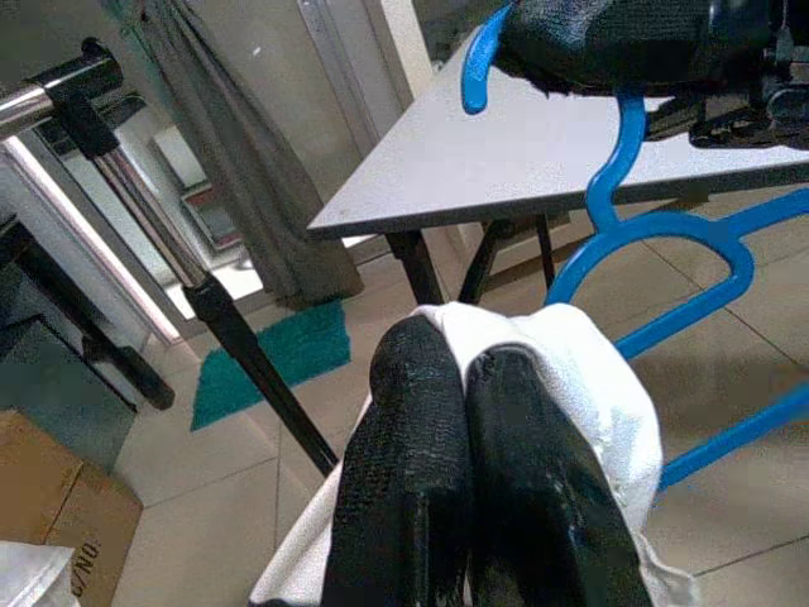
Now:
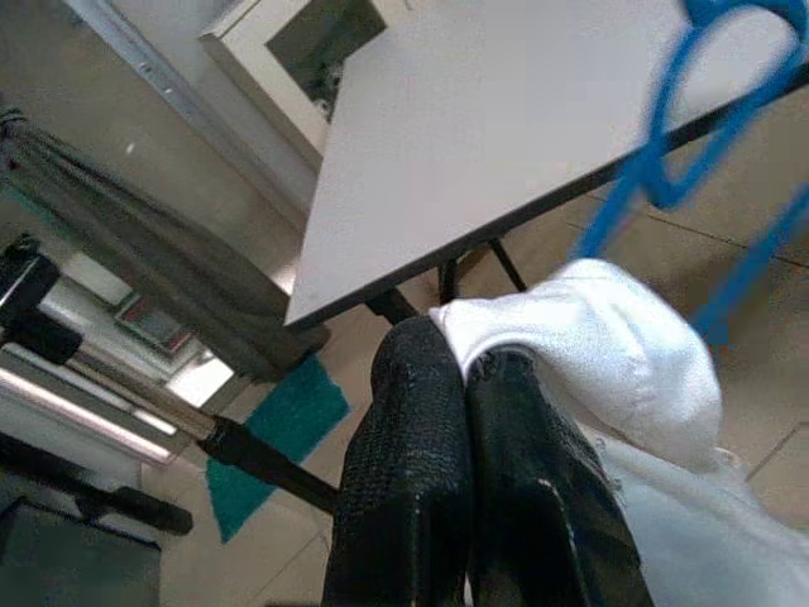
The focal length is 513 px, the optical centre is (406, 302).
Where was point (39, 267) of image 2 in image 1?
[107, 67]
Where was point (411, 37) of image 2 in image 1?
hidden
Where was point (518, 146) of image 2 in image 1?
[588, 140]
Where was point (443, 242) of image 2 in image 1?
[477, 200]
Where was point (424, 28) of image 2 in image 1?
hidden
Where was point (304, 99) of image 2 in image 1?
[425, 57]
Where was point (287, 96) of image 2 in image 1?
[409, 45]
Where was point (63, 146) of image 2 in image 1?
[195, 18]
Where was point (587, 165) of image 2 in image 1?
[640, 173]
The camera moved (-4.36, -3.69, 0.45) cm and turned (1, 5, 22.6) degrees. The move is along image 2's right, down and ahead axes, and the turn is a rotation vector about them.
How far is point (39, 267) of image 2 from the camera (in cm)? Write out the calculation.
In image 1: (107, 67)
Lens distortion: small
Corrected for the turn = (107, 67) rotated by (-1, -5, -22.6) degrees = (-25, 212)
Shift in x = -25 − 39 = -64 px
Pixels from centre = -25 − 406 = -431 px
Depth = (focal length × move right − pixels from centre × move ahead) ÷ shift = (513 × (-4.36) − (-431) × 0.45) ÷ (-64) = (-2236.68 − (-193.95)) ÷ (-64) = -2042.73 ÷ (-64) = 31.9 cm
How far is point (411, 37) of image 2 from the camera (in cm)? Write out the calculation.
In image 1: hidden, so can't triangulate
Depth by eye ≈ 84.0 cm
